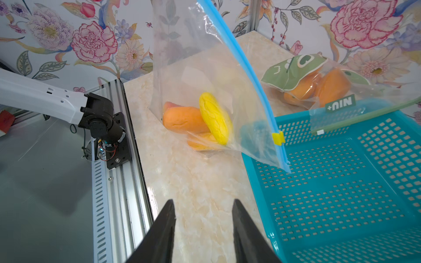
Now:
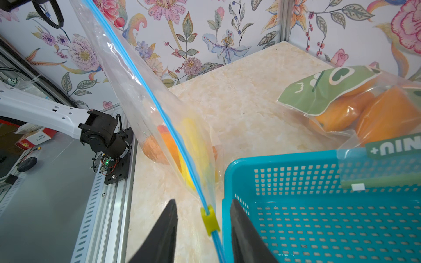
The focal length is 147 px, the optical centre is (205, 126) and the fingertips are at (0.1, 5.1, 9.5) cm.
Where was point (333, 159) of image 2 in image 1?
[307, 116]
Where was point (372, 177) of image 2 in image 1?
[327, 125]
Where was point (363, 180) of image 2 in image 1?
[322, 127]
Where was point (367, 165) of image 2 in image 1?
[324, 118]
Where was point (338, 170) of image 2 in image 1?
[308, 124]
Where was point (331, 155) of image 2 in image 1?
[305, 114]
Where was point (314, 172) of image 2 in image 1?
[294, 127]
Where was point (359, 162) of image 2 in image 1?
[320, 116]
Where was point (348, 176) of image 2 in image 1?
[314, 127]
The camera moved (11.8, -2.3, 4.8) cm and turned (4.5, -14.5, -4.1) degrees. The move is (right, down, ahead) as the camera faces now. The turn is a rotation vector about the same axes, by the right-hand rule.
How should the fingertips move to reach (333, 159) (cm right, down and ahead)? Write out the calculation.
In image 1: (307, 116)
Lens distortion: small
Corrected for the turn = (307, 116) rotated by (-4.5, 14.5, 4.1) degrees = (376, 137)
Parallax in x = 376 − 333 = 43 px
Pixels from centre = 376 − 205 = 171 px
Depth = (focal length × move right − pixels from centre × move ahead) ÷ parallax = (147 × 11.8 − 171 × 4.8) ÷ 43 = (1734.6 − 820.8) ÷ 43 = 913.8 ÷ 43 = 21.3 cm
Right of the camera ≈ 18.6 cm
Down from the camera ≈ 4.5 cm
From the fingertips = (right, down, depth) − fingertips = (18.6, 4.5, 21.3) − (0.1, 5.1, 9.5) = (18.5, -0.6, 11.8) cm
Would the fingertips close on that exact spot? no
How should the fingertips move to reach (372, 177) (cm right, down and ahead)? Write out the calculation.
In image 1: (327, 125)
Lens distortion: small
Corrected for the turn = (327, 125) rotated by (-4.5, 14.5, 4.1) degrees = (409, 151)
Parallax in x = 409 − 372 = 37 px
Pixels from centre = 409 − 205 = 204 px
Depth = (focal length × move right − pixels from centre × move ahead) ÷ parallax = (147 × 11.8 − 204 × 4.8) ÷ 37 = (1734.6 − 979.2) ÷ 37 = 755.4 ÷ 37 = 20.4 cm
Right of the camera ≈ 23.1 cm
Down from the camera ≈ 6.7 cm
From the fingertips = (right, down, depth) − fingertips = (23.1, 6.7, 20.4) − (0.1, 5.1, 9.5) = (23.0, 1.6, 10.9) cm
Would the fingertips close on that exact spot? no
